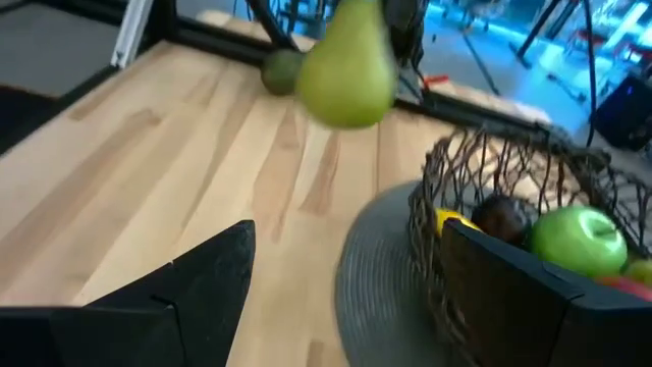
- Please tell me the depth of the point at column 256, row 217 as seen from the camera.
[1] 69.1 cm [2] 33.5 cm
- 2
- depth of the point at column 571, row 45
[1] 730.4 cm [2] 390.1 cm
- 2
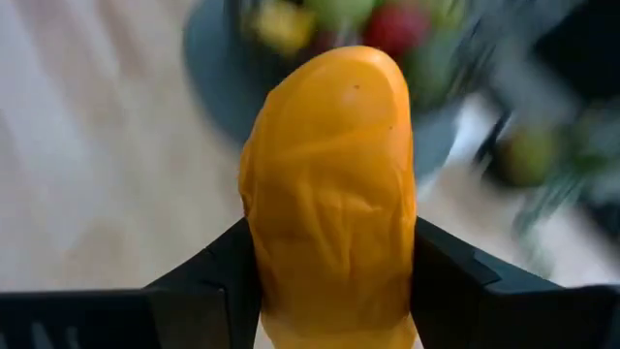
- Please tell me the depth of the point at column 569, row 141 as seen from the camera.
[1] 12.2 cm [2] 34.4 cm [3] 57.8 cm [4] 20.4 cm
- 2
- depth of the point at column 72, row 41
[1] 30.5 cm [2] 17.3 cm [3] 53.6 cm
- 1
